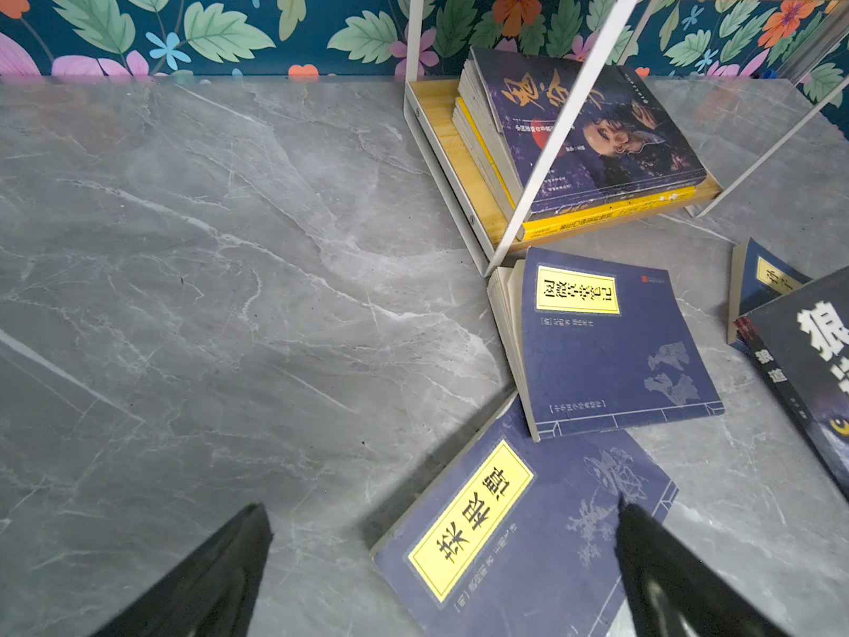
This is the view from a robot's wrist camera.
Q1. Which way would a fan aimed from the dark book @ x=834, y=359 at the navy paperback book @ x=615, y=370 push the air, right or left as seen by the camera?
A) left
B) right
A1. A)

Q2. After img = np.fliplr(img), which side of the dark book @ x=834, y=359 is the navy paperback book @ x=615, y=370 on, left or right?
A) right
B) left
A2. A)

